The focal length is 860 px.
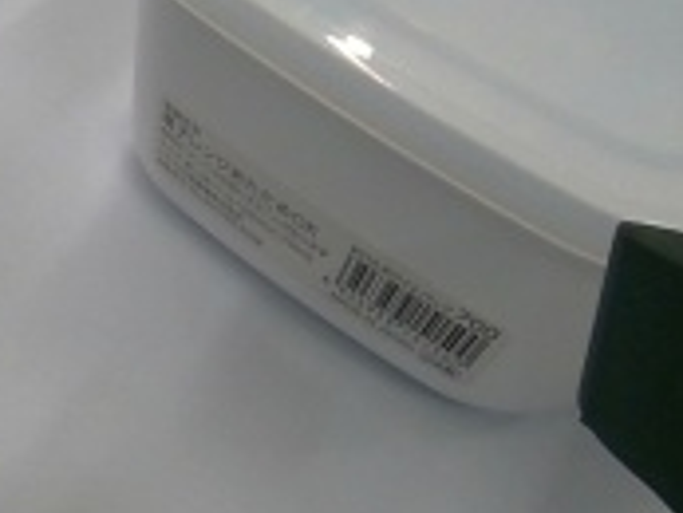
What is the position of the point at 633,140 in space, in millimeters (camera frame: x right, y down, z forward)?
(38, -15, 126)

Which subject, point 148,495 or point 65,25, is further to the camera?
point 65,25

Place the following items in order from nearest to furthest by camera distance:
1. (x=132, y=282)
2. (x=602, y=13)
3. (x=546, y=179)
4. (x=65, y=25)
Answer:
(x=546, y=179) < (x=602, y=13) < (x=132, y=282) < (x=65, y=25)

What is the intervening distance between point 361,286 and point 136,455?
4.9 cm

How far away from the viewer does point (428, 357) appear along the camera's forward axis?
0.157 metres

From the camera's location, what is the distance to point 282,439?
15.2cm

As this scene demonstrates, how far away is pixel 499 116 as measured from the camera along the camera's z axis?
0.403 ft

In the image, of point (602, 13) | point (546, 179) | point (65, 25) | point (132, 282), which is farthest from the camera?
point (65, 25)

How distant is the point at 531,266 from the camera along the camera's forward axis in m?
0.132

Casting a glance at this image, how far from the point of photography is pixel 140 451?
0.469 feet

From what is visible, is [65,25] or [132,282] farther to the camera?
[65,25]

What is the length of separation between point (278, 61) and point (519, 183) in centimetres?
3.8

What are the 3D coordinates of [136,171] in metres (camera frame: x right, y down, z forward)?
(-0.044, -0.018, 0.178)

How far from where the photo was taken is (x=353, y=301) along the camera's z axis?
15.7 cm

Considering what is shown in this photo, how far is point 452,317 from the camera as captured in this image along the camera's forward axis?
0.146m

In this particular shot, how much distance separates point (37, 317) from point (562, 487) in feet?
0.325

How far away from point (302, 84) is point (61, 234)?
0.065m

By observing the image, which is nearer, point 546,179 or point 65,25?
point 546,179

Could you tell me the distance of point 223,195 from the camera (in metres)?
0.158

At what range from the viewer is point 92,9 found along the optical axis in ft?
0.665

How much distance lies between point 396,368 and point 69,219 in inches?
2.77

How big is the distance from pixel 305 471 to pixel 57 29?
119 millimetres

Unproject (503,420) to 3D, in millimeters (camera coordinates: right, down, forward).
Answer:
(28, 30, 168)
